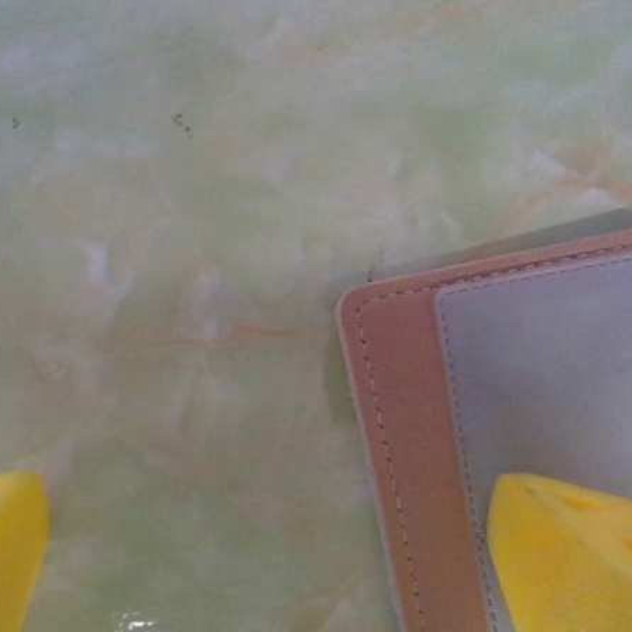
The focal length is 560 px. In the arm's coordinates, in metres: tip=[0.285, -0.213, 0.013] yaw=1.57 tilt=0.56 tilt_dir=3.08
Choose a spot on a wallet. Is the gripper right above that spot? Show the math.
Wallet: at (557, 360)
Going straight down, the gripper lands at: (267, 464)
Gap right in the picture ≈ 0.051 m
Gap up in the picture ≈ 0.019 m
Picture right, in the arm's axes = (cos(yaw), sin(yaw)) = (cos(1.57), sin(1.57)) = (0.001, 1.000)
Picture up, in the arm's axes = (-sin(yaw), cos(yaw)) = (-1.000, 0.001)
Move = gap right * picture right + gap up * picture up = 0.051 * (0.001, 1.000) + 0.019 * (-1.000, 0.001) = (-0.019, 0.051) m
Goal = tip + move = (0.285, -0.213) + (-0.019, 0.051) = (0.266, -0.162) m
Distance to move = sqrt((-0.019)^2 + 0.051^2) = 0.054 m
Lined up (within 0.02 m)? 0.054 >= 0.02, so no
